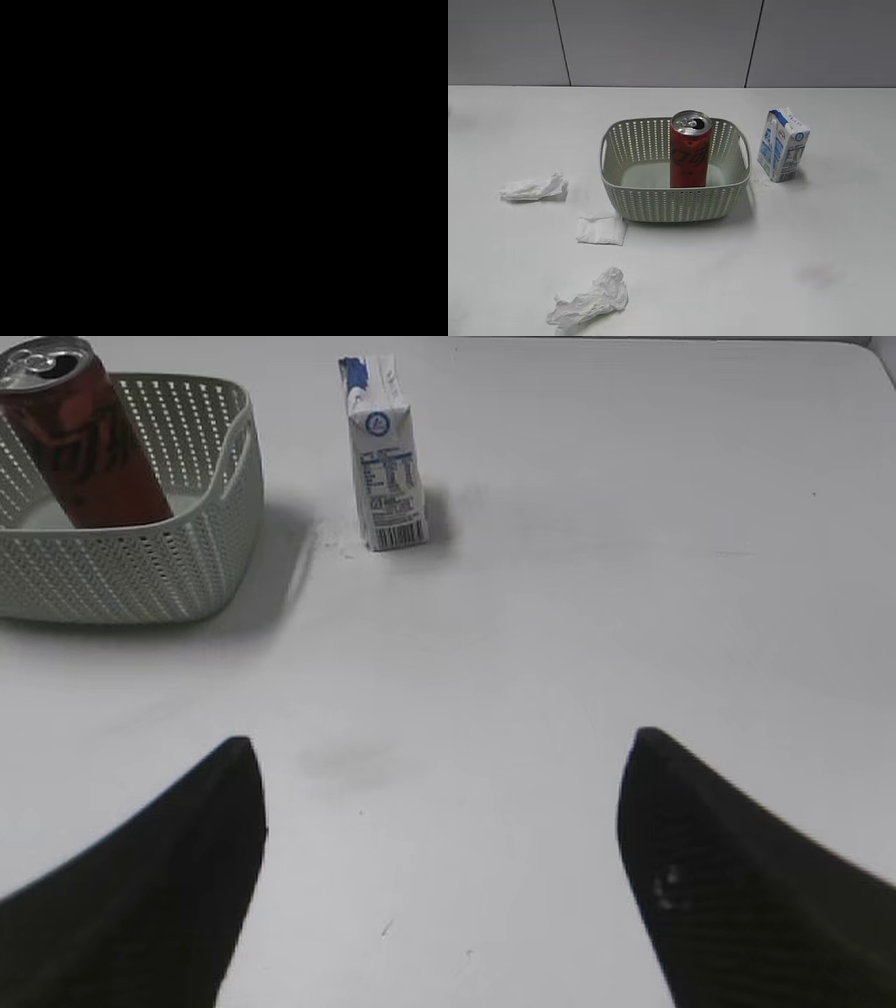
Question: How distant is the basket near (169, 547) from the spot at pixel (876, 790)? Give it in metres. A rough figure will do.
Answer: Roughly 0.38m.

Question: From the camera, how far is the basket near (169, 547)? Give it in metres. A rough figure will do.
Answer: Roughly 0.37m.

Question: Tell me which of the spot at pixel (417, 395) and the spot at pixel (876, 790) sits nearer to the lens.
Answer: The spot at pixel (876, 790).

